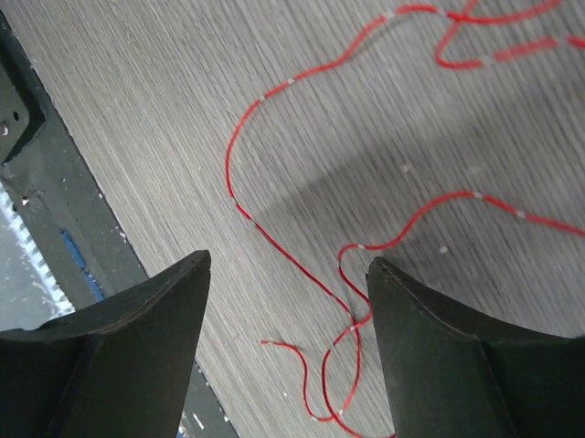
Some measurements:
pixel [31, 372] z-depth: 52mm
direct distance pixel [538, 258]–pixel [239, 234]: 126mm
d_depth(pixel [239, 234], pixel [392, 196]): 42mm
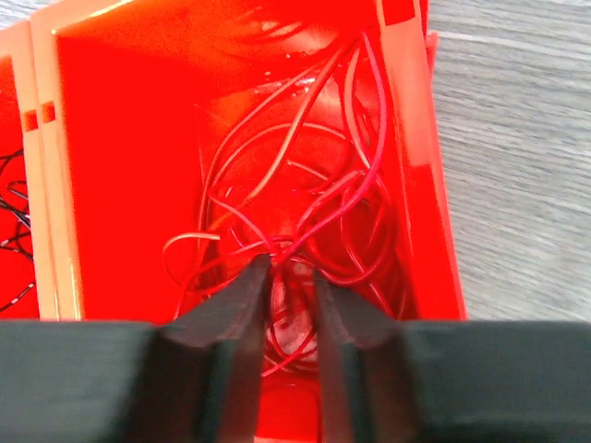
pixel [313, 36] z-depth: 134mm
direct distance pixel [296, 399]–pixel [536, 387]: 124mm
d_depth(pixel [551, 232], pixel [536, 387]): 109mm
